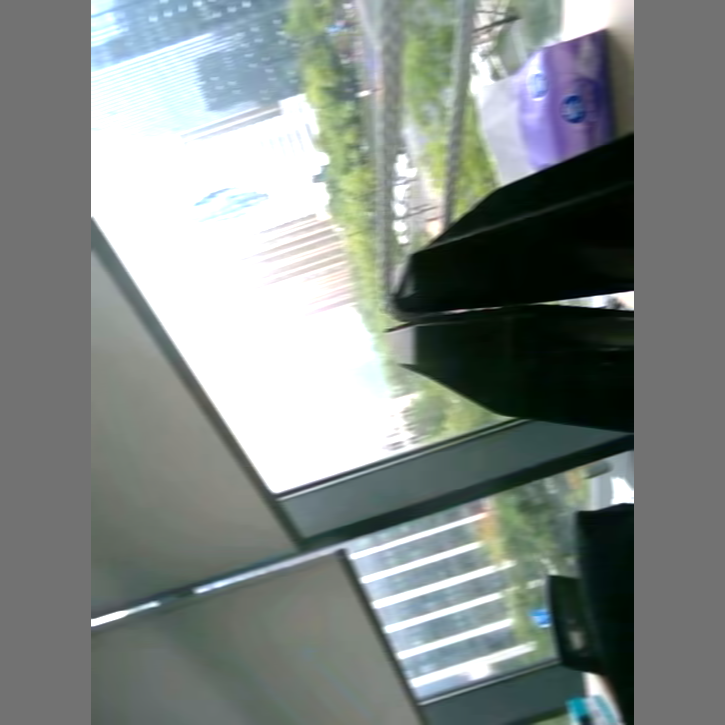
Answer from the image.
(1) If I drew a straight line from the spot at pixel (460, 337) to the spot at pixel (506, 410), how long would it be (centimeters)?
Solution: Approximately 1.6 cm.
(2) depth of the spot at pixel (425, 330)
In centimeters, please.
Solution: Approximately 7.7 cm.
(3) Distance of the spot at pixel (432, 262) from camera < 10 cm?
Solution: Yes.
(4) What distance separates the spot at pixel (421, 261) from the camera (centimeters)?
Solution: Approximately 7.4 cm.
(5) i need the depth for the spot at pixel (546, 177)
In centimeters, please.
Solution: Approximately 6.4 cm.
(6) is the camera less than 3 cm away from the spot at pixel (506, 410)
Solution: No.
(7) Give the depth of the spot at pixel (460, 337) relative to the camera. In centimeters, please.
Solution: Approximately 6.8 cm.
